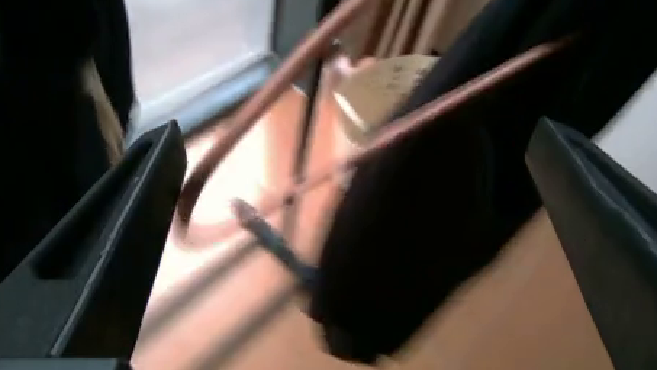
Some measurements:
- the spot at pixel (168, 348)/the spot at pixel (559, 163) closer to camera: The spot at pixel (559, 163).
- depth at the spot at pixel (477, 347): 1.2 m.
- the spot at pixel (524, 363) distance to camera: 1.2 m.
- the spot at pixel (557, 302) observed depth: 1.3 m.
